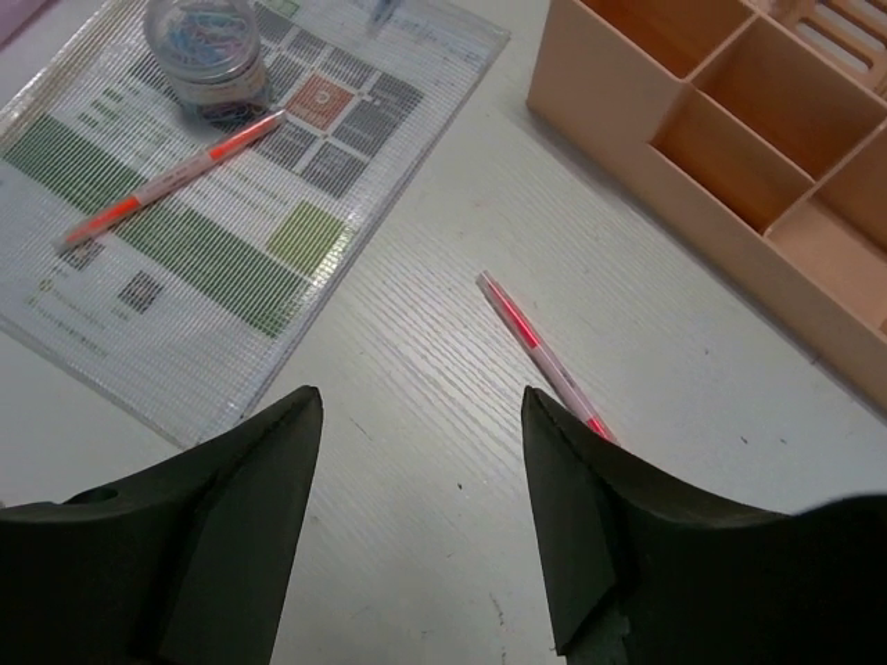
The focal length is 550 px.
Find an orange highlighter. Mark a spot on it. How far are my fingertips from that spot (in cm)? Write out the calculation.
Where the fingertips would meet: pixel (420, 401), depth ≈ 14.9 cm
Orange highlighter: pixel (171, 180), depth ≈ 31.5 cm
Forward = object depth - fingertip depth = 31.5 - 14.9 = 16.6 cm
Right of the fingertips ≈ -15.3 cm
Down from the fingertips ≈ -11.0 cm
Distance = √(forward² + right² + down²) = √(16.6² + (-15.3)² + (-11.0)²) = 25.1 cm
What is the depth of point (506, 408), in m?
0.296
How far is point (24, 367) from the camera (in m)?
0.293
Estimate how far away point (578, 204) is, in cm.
33.1
